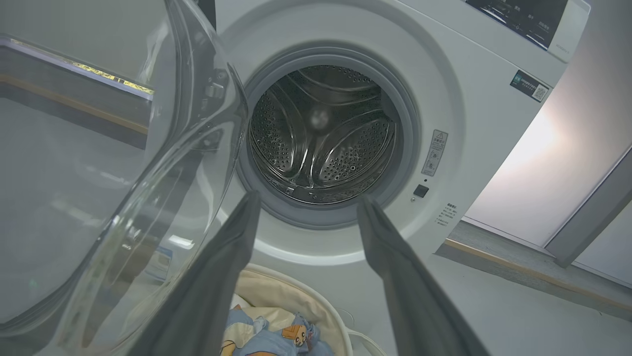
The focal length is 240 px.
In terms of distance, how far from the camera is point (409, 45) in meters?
0.356

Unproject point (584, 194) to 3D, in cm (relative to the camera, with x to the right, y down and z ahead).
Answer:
(162.7, 12.7, 137.4)

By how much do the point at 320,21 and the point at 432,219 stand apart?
0.391 meters

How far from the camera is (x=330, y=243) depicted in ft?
1.680

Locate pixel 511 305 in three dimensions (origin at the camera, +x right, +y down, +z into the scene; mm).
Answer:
(946, 634, 1118)

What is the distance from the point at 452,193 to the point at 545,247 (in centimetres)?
174.0

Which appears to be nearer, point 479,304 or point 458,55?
point 458,55

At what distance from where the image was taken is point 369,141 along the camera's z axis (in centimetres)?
76.8

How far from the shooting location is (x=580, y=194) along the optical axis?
1382 millimetres

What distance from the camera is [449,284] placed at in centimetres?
108.7

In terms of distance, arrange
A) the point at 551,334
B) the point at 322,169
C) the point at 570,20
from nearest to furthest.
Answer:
the point at 570,20 < the point at 322,169 < the point at 551,334

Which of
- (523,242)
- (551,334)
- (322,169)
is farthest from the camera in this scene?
(523,242)

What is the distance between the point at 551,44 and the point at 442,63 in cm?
16.1

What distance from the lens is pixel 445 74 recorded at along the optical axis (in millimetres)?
367

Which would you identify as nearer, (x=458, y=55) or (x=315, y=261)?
(x=458, y=55)

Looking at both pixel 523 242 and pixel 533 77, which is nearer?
pixel 533 77

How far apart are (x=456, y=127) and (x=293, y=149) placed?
514mm

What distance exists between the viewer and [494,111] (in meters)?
0.377

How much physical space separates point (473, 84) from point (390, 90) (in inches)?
4.83

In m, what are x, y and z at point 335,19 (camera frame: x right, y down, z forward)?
(0.031, -0.220, 0.344)

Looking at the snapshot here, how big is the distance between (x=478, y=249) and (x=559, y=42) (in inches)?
48.20

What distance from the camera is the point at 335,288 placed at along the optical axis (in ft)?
1.753

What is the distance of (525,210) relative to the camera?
4.938 ft
